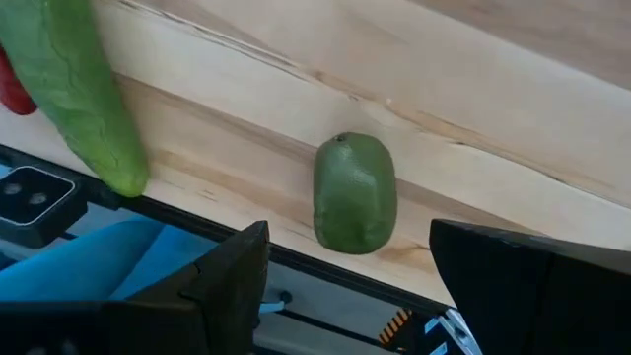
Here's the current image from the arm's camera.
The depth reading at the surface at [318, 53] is 161 mm.
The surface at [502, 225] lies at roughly 203 mm from the camera.
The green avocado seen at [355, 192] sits 153 mm from the camera.
